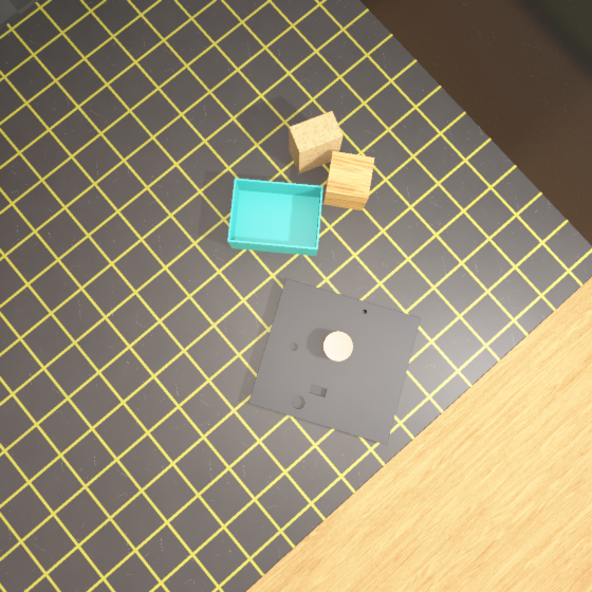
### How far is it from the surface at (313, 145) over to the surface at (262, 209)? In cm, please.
12.6

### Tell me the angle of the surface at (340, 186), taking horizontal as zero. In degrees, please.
0

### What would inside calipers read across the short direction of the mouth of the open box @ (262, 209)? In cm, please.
8.7

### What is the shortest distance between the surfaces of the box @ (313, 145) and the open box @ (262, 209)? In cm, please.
3.2

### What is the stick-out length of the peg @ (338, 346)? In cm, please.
2.6

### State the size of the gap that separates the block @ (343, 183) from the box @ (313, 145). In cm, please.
0.7

